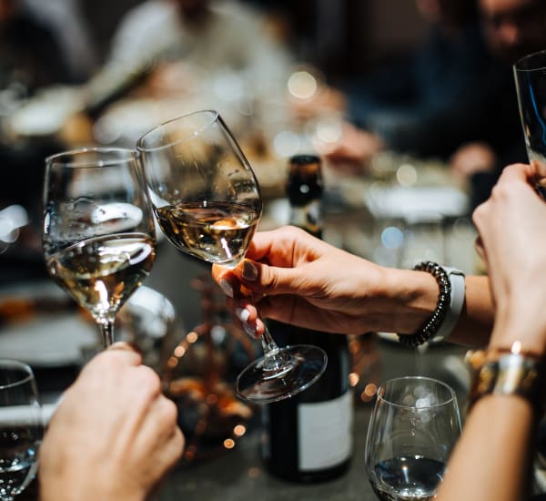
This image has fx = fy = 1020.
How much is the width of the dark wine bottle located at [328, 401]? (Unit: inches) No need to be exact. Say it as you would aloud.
Three inches
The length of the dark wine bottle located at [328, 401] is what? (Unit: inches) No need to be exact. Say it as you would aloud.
Eleven inches
